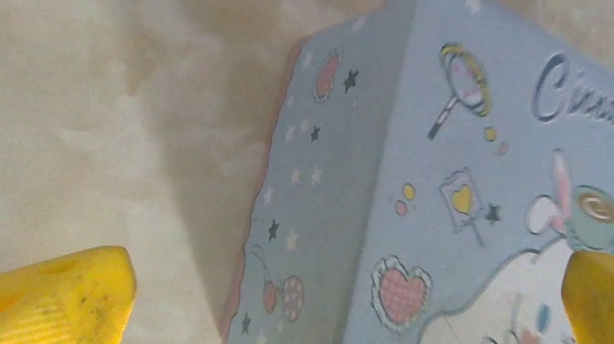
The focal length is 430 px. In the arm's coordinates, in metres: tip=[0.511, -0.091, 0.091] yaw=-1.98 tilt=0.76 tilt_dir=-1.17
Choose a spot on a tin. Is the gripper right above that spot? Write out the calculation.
Tin: at (473, 177)
Where the gripper would land: (330, 263)
Offset right in the picture ≈ 0.037 m
Offset up in the picture ≈ 0.019 m
Picture right, in the arm's axes = (cos(yaw), sin(yaw)) = (cos(-1.98), sin(-1.98)) = (-0.398, -0.917)
Picture up, in the arm's axes = (-sin(yaw), cos(yaw)) = (0.917, -0.398)
Move = offset right × picture right + offset up × picture up = 0.037 × (-0.398, -0.917) + 0.019 × (0.917, -0.398) = (0.003, -0.041) m
Goal = tip + move = (0.511, -0.091) + (0.003, -0.041) = (0.514, -0.132) m
Length of the move = √(0.003² + (-0.041)²) = 0.041 m
Lined up (within 0.02 m)? 0.041 ≥ 0.02, so no
